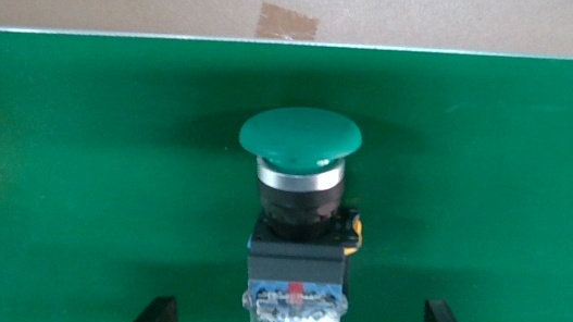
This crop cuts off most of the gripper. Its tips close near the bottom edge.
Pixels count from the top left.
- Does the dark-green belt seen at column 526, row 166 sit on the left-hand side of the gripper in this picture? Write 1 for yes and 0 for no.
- 0
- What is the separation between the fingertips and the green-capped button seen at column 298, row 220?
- approximately 0.049 m
